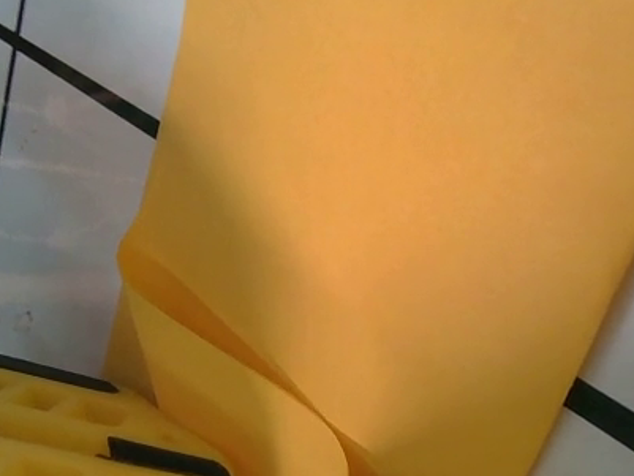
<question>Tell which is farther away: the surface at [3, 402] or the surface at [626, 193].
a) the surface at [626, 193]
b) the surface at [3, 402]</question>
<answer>b</answer>
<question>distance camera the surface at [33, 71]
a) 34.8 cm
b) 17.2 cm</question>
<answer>b</answer>
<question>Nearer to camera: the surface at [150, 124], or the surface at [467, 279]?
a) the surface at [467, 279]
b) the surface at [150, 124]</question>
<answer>a</answer>
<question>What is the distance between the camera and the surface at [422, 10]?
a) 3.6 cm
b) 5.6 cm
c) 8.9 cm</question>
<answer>c</answer>
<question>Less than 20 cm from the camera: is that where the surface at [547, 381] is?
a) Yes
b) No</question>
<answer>a</answer>
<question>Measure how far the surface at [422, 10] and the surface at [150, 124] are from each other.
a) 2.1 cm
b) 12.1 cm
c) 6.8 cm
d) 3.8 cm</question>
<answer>c</answer>
